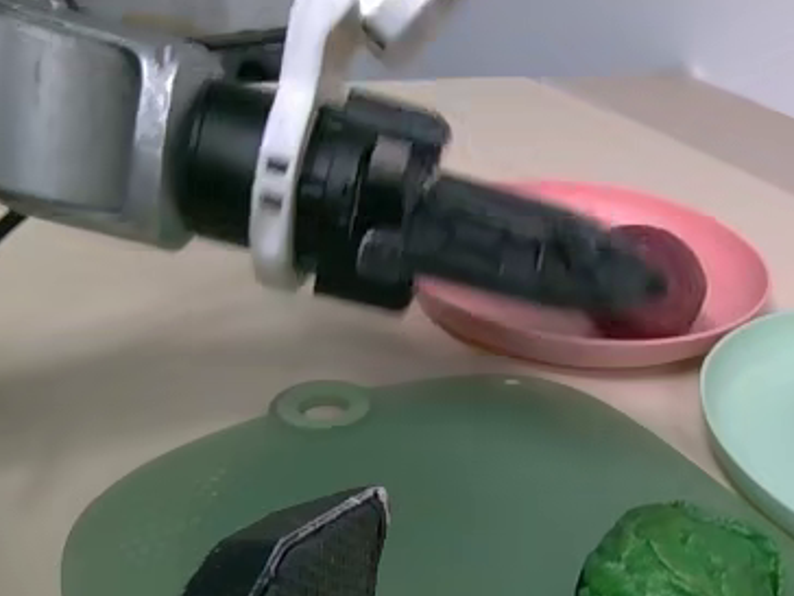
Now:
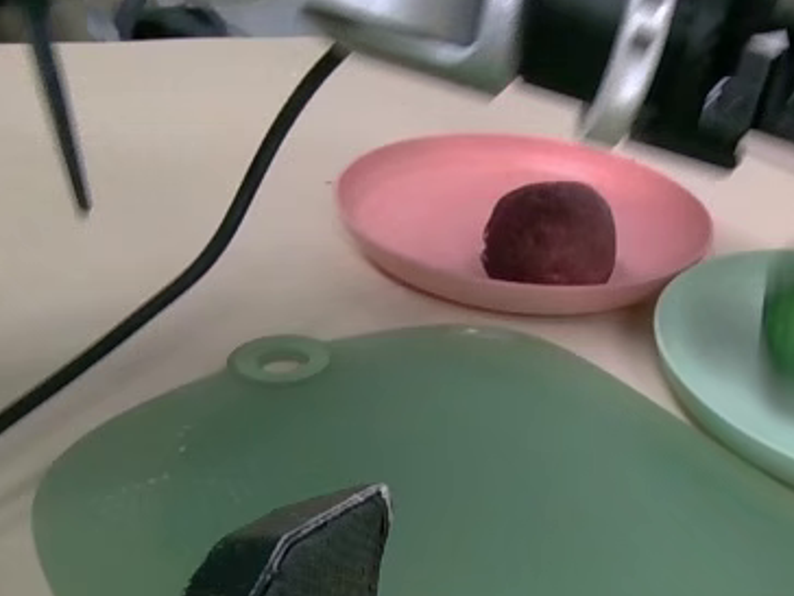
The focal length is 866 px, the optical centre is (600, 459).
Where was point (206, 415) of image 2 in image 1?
[241, 461]
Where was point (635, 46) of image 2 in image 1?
moved
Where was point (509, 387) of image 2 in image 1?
[545, 443]
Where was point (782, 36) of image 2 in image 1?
moved
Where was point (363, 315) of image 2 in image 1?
[407, 363]
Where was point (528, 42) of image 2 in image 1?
moved
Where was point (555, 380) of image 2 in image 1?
[592, 438]
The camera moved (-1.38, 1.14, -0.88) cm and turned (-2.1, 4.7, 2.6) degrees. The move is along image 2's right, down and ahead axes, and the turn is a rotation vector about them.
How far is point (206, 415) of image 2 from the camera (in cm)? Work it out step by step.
In image 1: (241, 461)
Lens distortion: small
With the camera's turn undone = (241, 461) rotated by (2.1, -4.7, -2.6) degrees = (154, 447)
Disparity in x = 154 - 206 = -52 px
Pixels from centre = 154 - 600 = -446 px
Depth = (focal length · move right - pixels from centre · move ahead) / disparity = (866 · (-1.38) - (-446) · (-0.88)) / (-52) = (-1195.08 - 392.48) / (-52) = -1587.56 / (-52) = 30.5 cm
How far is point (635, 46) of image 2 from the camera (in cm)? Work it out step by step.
In image 1: it moved, so can't triangulate
Depth ≈ 21.9 cm
